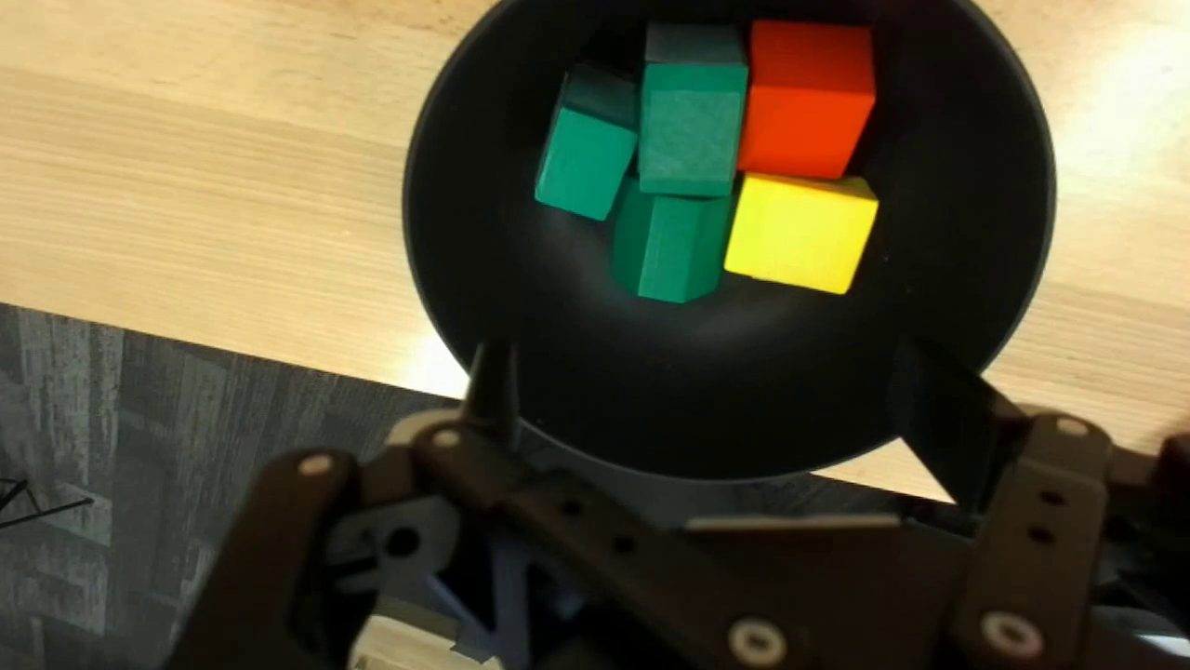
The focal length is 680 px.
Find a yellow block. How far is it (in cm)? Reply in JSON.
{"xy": [801, 233], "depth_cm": 20.8}
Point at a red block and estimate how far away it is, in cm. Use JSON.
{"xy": [809, 102], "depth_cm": 18.6}
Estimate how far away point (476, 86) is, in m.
0.188
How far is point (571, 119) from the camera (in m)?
0.193
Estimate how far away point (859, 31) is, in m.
0.194
